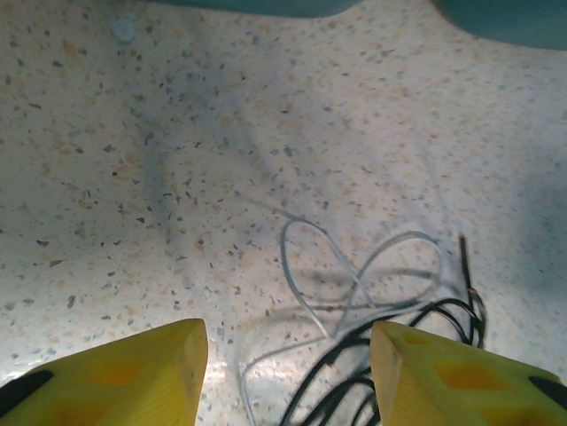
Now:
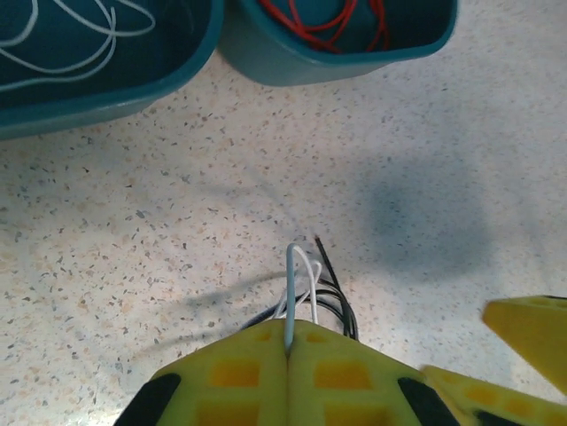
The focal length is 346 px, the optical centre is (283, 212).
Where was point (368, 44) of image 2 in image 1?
out of view
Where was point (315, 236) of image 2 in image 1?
[461, 235]
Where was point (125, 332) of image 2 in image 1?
[237, 292]
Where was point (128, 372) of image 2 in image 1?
[229, 342]
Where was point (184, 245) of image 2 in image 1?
[326, 204]
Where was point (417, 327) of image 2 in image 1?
hidden
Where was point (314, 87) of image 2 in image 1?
[505, 52]
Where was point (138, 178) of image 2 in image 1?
[297, 105]
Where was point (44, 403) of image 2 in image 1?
hidden
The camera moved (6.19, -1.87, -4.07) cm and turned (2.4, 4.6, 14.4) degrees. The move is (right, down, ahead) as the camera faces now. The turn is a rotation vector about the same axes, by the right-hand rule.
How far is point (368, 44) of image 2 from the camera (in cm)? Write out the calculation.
Same point in image 1: out of view, so can't triangulate
Estimated depth: about 26.1 cm
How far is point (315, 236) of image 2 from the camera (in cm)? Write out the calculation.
Same point in image 1: (461, 235)
Lens distortion: small
Without the rotation = (461, 235) rotated by (-2.4, -4.6, -14.4) degrees = (429, 208)
Shift in x = 429 - 315 = 114 px
Pixels from centre = 429 - 283 = 146 px
Depth = (focal length * move right - pixels from centre * move ahead) / shift = (346 * 6.19 - 146 * (-4.07)) / 114 = (2141.74 - (-594.22)) / 114 = 2735.96 / 114 = 24.0 cm
